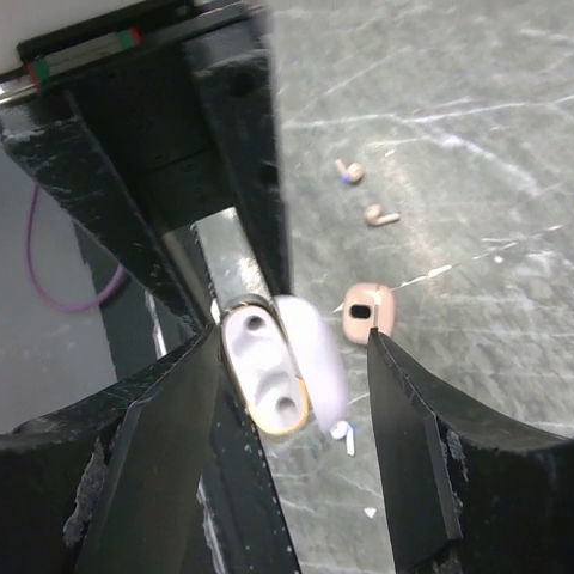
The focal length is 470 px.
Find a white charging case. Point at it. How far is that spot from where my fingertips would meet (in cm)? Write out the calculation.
Where the fingertips would meet: at (290, 343), depth ~ 14.9 cm
White charging case: at (284, 359), depth ~ 17.2 cm
Ahead = object depth - fingertip depth = 17.2 - 14.9 = 2.3 cm
Right of the fingertips ~ -0.3 cm
Down from the fingertips ~ 0.9 cm
Total distance = sqrt(ahead**2 + right**2 + down**2) = sqrt(2.3**2 + (-0.3)**2 + 0.9**2) = 2.5 cm
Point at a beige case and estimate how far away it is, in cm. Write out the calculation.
Pixel: (368, 301)
Edges: (343, 313), (394, 313)
Size in the image = 394 - 343 = 51 px
Actual size ~ 4.3 cm
Depth = focal length * actual size / size in the image = 470 * 4.3 / 51 = 39.6 cm
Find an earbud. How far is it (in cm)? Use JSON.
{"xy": [374, 218], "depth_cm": 43.4}
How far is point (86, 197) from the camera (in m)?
0.135
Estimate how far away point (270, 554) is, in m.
0.403
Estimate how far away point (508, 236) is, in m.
0.418
